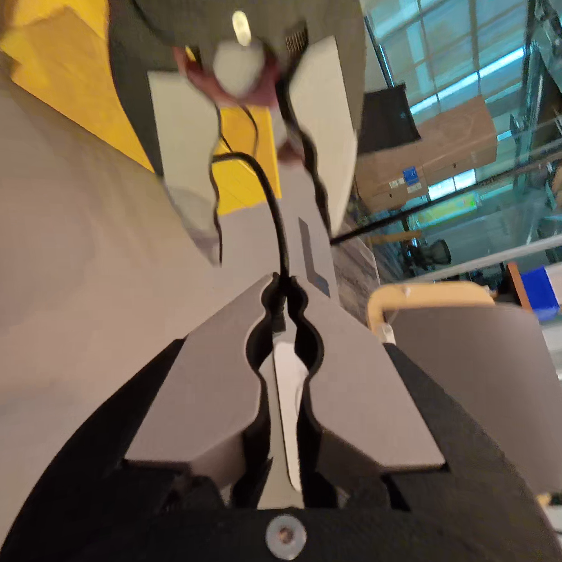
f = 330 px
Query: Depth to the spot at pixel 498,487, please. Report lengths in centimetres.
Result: Looks like 5.6 cm.
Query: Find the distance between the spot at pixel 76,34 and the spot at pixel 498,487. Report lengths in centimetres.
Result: Roughly 36.8 cm.
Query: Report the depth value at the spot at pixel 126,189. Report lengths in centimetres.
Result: Estimated at 37.7 cm.
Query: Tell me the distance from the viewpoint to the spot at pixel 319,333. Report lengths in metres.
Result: About 0.097 m from the camera.
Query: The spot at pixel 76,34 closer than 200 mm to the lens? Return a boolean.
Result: false
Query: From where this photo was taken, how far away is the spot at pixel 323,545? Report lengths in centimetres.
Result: Roughly 4.5 cm from the viewpoint.
